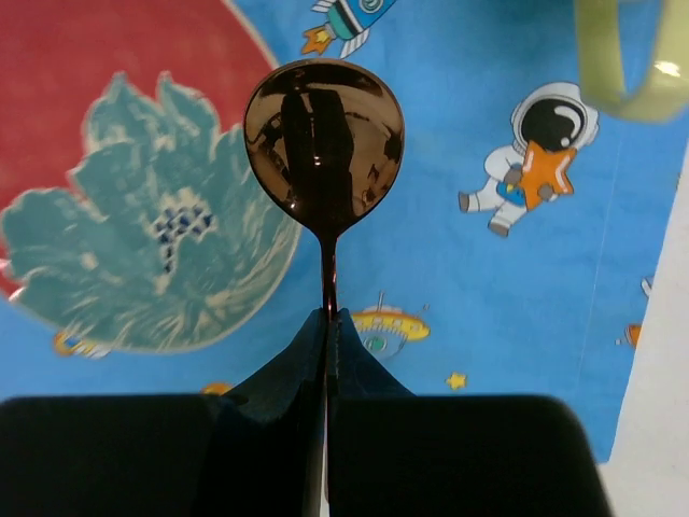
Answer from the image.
Query: camera to the surface at column 64, row 155 distance pls
Result: 22.9 cm.
Query: Need the closer of the surface at column 389, row 119 and the surface at column 85, row 87 to the camera.
Result: The surface at column 389, row 119.
Query: What distance is the surface at column 413, row 207 from the camera at?
Result: 22.4 cm.
Query: distance camera the surface at column 0, row 271
Result: 24.6 cm.
Query: Compute the depth of the surface at column 451, row 275 in camera coordinates.
Result: 23.6 cm.
Query: Quick sanity check: the surface at column 616, row 358 more than 44 cm out from the camera?
Result: No.
Query: Estimate, in the real 3D scene, the distance from the surface at column 64, row 155 to the surface at column 85, row 87.
Result: 4.0 cm.
